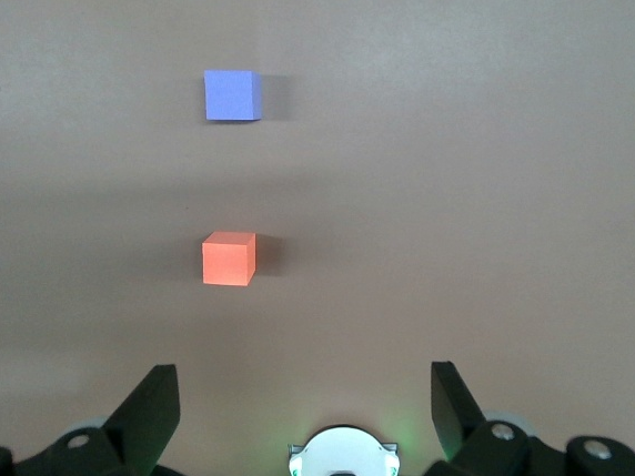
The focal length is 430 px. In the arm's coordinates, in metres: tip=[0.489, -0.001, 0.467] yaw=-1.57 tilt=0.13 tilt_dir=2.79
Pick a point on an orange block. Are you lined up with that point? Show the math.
Orange block: pixel (228, 251)
Spot straight below the gripper: (337, 179)
Offset right in the picture ≈ -0.148 m
Offset up in the picture ≈ -0.090 m
Picture right, in the arm's axes = (cos(yaw), sin(yaw)) = (cos(-1.57), sin(-1.57)) = (0.001, -1.000)
Picture up, in the arm's axes = (-sin(yaw), cos(yaw)) = (1.000, 0.001)
Move = offset right × picture right + offset up × picture up = -0.148 × (0.001, -1.000) + (-0.090) × (1.000, 0.001) = (-0.090, 0.148) m
Target = tip + move = (0.489, -0.001) + (-0.090, 0.148) = (0.399, 0.147) m
Length of the move = √((-0.090)² + 0.148²) = 0.173 m
Lined up (within 0.02 m)? 0.173 ≥ 0.02, so no
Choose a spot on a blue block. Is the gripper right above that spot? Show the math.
Blue block: pixel (233, 90)
Spot straight below the gripper: (337, 179)
Offset right in the picture ≈ -0.127 m
Offset up in the picture ≈ 0.122 m
Picture right, in the arm's axes = (cos(yaw), sin(yaw)) = (cos(-1.57), sin(-1.57)) = (0.001, -1.000)
Picture up, in the arm's axes = (-sin(yaw), cos(yaw)) = (1.000, 0.001)
Move = offset right × picture right + offset up × picture up = -0.127 × (0.001, -1.000) + 0.122 × (1.000, 0.001) = (0.122, 0.127) m
Target = tip + move = (0.489, -0.001) + (0.122, 0.127) = (0.611, 0.126) m
Length of the move = √(0.122² + 0.127²) = 0.176 m
Lined up (within 0.02 m)? 0.176 ≥ 0.02, so no
